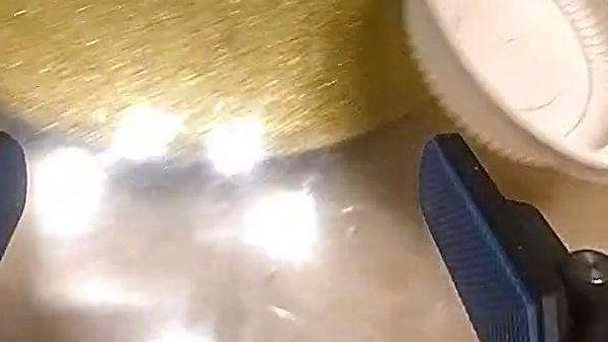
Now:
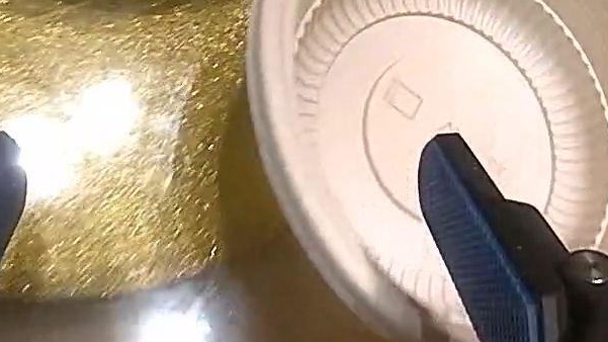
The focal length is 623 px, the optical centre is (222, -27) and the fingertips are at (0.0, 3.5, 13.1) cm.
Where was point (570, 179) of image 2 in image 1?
[604, 92]
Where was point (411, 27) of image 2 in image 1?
out of view
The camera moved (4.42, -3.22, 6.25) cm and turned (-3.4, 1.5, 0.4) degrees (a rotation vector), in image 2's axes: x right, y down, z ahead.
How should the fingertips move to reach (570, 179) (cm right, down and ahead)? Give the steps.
In image 1: (604, 92)
Lens distortion: too large to triangulate
Depth: about 16.7 cm
Right of the camera: about 11.0 cm
Down from the camera: about 6.5 cm
From the fingertips = (right, down, depth) - fingertips = (11.0, 6.5, 16.7) - (0.0, 3.5, 13.1) = (11.0, 3.0, 3.6) cm
Would the fingertips close on that exact spot? no
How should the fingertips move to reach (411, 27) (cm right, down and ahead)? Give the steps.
In image 1: out of view, so can't triangulate
Depth: about 18.6 cm
Right of the camera: about 5.8 cm
Down from the camera: about 1.7 cm
From the fingertips = (right, down, depth) - fingertips = (5.8, 1.7, 18.6) - (0.0, 3.5, 13.1) = (5.8, -1.8, 5.5) cm
Would the fingertips close on that exact spot? no
